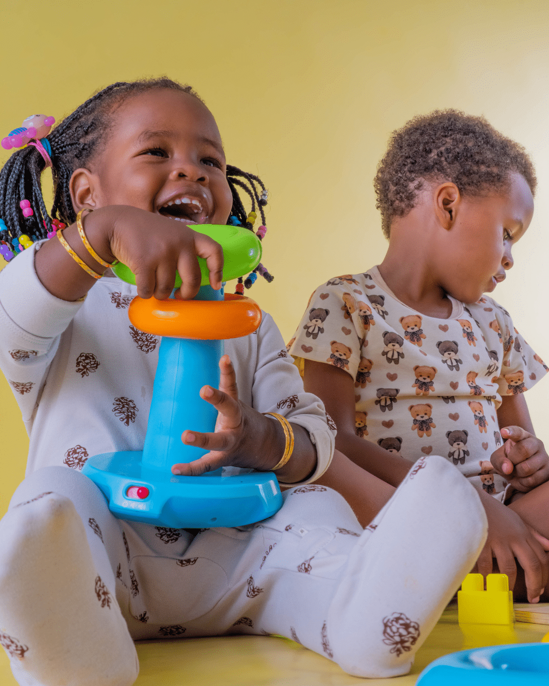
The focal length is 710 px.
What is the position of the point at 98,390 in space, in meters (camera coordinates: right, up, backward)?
(-0.15, -0.04, -0.62)

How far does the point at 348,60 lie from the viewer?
5.63ft

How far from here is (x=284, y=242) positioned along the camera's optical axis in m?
1.57

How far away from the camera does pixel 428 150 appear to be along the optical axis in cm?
106

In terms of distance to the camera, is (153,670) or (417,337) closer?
(153,670)

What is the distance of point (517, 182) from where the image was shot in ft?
3.33

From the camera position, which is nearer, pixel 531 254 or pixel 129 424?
pixel 129 424

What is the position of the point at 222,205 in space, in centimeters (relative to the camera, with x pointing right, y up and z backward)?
(-5, 14, -73)

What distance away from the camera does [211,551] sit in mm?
557

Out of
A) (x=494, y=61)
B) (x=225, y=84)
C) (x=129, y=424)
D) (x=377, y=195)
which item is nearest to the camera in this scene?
(x=129, y=424)

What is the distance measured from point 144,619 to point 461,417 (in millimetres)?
524

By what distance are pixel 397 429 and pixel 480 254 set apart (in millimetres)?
272

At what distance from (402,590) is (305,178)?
1330 mm

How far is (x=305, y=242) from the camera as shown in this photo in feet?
5.25

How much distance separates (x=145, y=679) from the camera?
1.46 ft

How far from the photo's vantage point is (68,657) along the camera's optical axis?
0.38 m

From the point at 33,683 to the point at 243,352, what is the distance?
14.9 inches

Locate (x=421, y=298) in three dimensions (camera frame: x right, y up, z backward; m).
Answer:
(0.21, 0.06, -1.00)

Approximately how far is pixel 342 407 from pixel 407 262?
27 centimetres

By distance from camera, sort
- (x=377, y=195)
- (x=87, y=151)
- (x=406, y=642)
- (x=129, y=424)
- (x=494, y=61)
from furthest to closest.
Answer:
(x=494, y=61)
(x=377, y=195)
(x=87, y=151)
(x=129, y=424)
(x=406, y=642)

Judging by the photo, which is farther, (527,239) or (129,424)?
(527,239)

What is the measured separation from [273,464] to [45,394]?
0.22m

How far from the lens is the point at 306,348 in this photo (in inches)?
35.0
